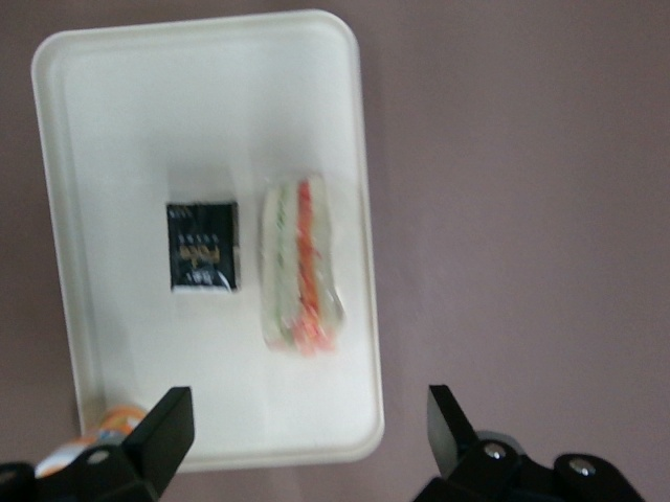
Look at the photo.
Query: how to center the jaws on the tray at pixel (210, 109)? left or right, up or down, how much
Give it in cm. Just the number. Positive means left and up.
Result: [+10.0, +14.9]
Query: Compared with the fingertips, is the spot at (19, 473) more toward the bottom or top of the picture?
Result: bottom
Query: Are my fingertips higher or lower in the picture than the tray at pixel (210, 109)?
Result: lower
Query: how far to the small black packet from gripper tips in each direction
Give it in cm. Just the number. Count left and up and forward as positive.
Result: [+9.9, +4.2, +17.2]
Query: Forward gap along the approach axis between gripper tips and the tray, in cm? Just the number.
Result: 20.5
